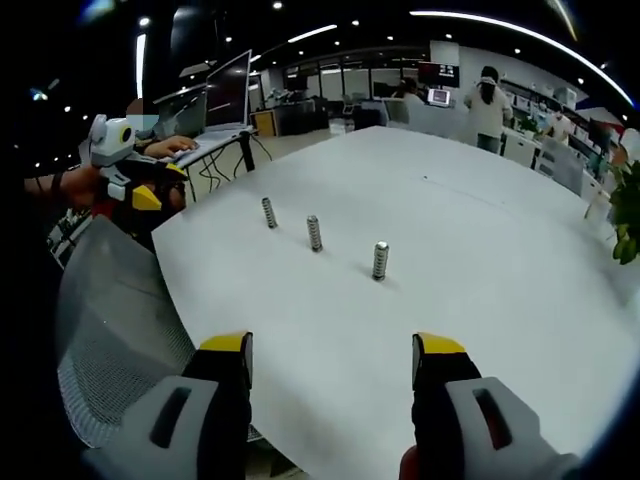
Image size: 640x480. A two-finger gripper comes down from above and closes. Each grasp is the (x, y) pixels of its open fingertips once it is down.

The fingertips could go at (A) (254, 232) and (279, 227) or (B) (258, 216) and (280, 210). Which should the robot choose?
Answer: B

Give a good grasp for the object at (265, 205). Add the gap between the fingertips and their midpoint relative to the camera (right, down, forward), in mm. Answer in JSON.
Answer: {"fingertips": [[259, 217], [280, 211]], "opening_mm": 38, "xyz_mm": [-101, -53, 359]}

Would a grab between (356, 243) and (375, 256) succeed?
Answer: No

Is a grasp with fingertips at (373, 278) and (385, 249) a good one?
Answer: Yes

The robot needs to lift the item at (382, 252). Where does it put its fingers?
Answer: [[361, 266], [398, 259]]

